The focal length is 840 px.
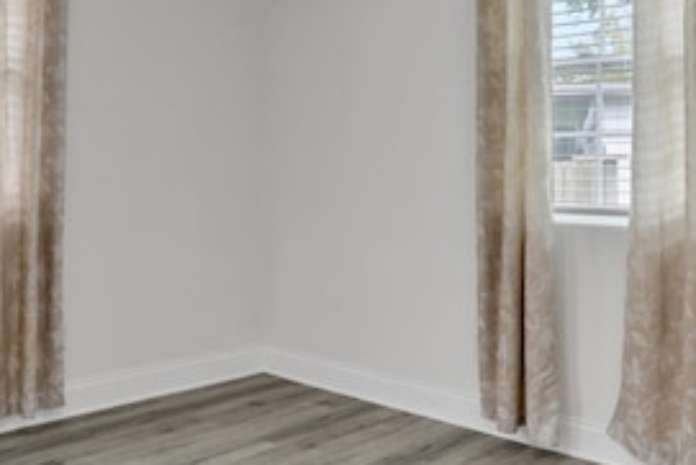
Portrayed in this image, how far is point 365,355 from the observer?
431 centimetres

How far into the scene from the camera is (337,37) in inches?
169

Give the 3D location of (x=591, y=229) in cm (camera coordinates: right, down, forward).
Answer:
(97, -2, 343)

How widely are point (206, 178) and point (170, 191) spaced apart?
24cm

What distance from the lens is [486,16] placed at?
354 centimetres

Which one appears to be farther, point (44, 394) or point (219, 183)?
point (219, 183)

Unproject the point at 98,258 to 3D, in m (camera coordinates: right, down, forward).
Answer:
(-1.20, 0.12, 4.03)

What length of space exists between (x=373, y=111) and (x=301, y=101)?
0.51 meters

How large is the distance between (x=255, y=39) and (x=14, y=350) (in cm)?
210

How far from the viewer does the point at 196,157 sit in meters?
4.43

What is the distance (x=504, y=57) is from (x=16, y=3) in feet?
6.91

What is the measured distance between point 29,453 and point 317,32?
8.01ft

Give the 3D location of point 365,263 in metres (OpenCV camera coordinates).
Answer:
(0.08, 0.14, 4.28)

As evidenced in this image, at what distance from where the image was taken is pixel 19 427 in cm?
374

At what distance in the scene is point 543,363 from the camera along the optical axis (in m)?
3.47

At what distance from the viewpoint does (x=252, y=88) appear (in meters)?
4.67

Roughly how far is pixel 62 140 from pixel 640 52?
2.46m

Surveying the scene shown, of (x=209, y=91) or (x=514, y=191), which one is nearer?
(x=514, y=191)

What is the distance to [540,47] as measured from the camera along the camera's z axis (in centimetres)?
339

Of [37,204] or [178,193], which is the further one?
[178,193]

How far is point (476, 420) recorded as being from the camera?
12.6 feet
